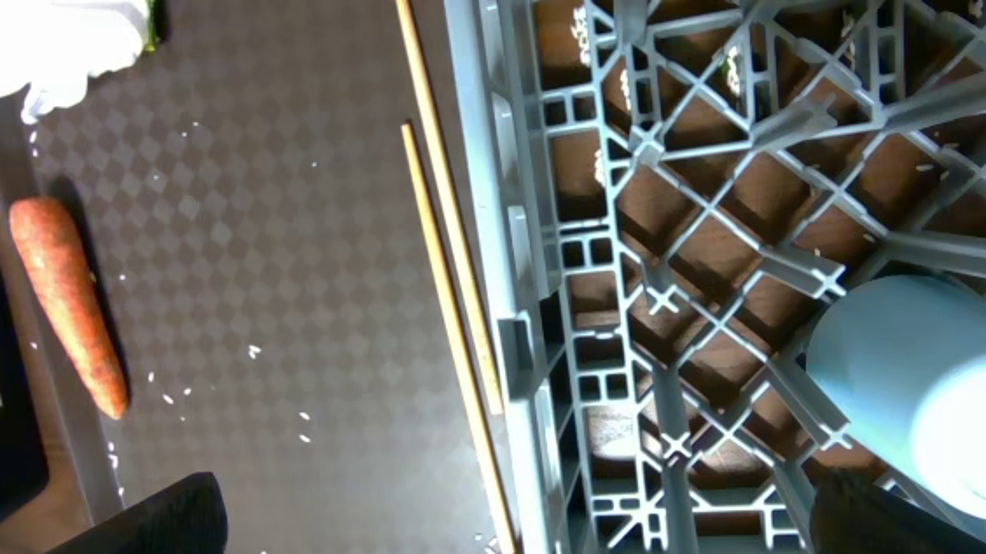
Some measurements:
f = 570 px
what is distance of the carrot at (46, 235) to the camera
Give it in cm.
approximately 31.5cm
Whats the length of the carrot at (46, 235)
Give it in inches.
approximately 5.2in
